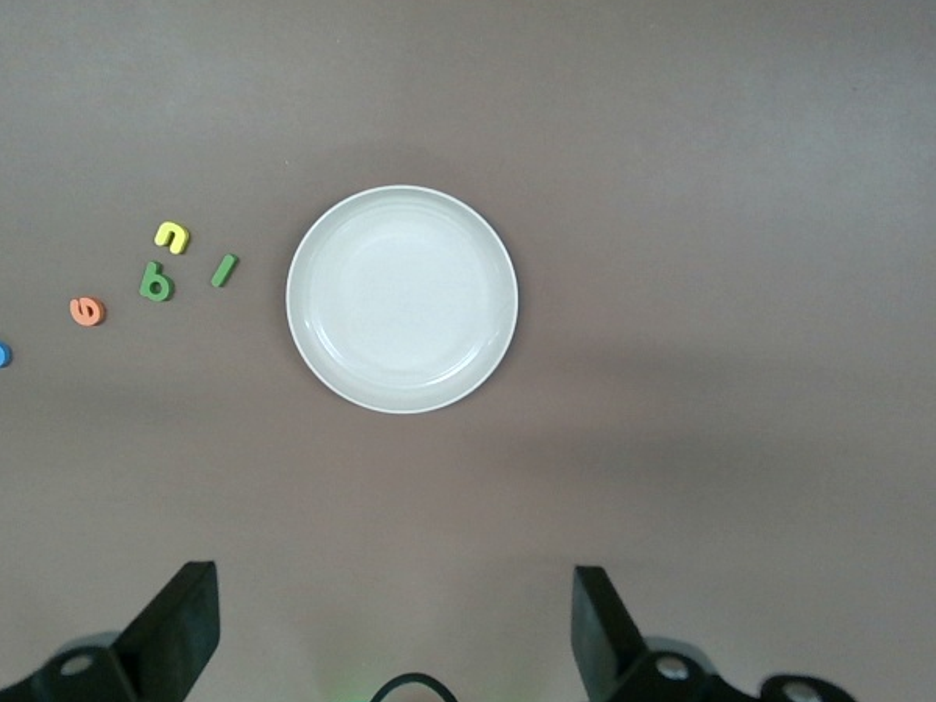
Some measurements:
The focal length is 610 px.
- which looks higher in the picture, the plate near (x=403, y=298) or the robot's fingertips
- the plate near (x=403, y=298)
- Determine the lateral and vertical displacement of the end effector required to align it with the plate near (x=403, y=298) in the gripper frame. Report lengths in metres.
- 0.019 m to the left; 0.070 m up
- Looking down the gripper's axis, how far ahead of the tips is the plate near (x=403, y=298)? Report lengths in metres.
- 0.387 m
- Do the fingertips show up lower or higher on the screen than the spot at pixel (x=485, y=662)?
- higher
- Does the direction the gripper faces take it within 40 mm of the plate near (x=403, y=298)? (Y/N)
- N
